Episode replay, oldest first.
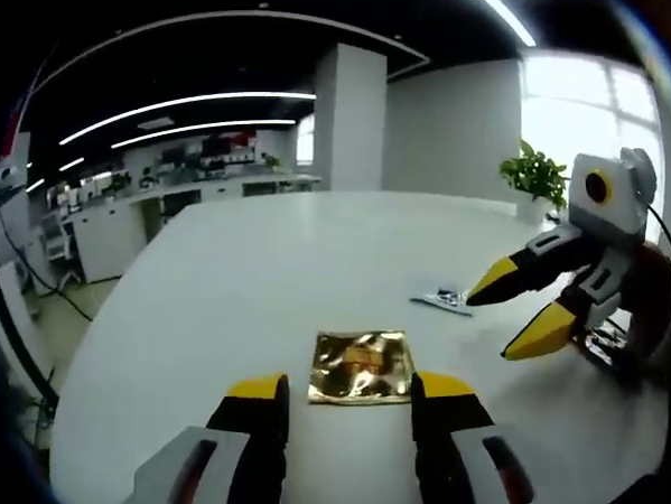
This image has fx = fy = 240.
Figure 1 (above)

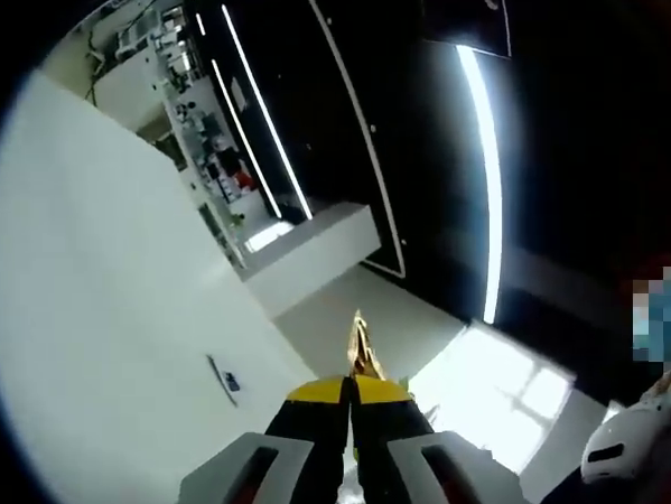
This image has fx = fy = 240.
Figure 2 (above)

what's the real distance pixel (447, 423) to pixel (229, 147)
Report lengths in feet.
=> 20
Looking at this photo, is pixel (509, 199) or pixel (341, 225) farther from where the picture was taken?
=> pixel (341, 225)
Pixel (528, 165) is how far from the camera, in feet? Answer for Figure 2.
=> 4
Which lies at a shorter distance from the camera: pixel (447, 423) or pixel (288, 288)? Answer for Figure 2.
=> pixel (447, 423)
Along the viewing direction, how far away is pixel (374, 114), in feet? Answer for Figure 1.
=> 9
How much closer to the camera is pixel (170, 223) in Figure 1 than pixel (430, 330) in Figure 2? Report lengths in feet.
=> 8
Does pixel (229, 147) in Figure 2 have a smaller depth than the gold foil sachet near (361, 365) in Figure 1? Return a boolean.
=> False
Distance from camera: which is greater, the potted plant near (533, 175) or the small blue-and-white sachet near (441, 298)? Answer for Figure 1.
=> potted plant
